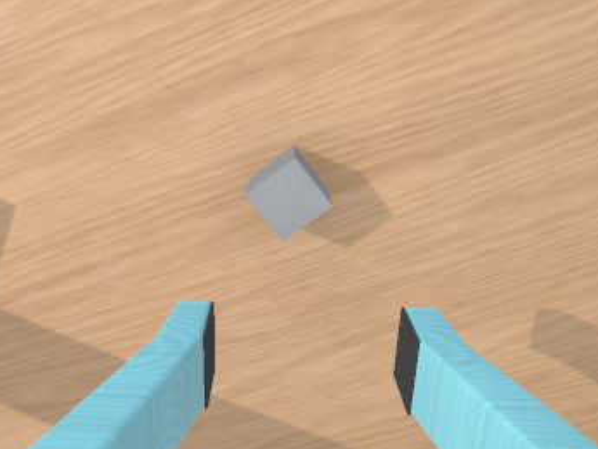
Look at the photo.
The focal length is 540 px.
Please report the distance between the lens and point (x=586, y=337). Answer in a sentence.
I'd estimate 12.1 inches.
Could you estimate how far point (x=487, y=297) is from the camera? Tell me briefly.
Maybe 11.7 inches.
how much deeper in the frame is the block at (x=288, y=193) than point (x=148, y=351)
Tell me briefly.
Just about 4.8 inches.
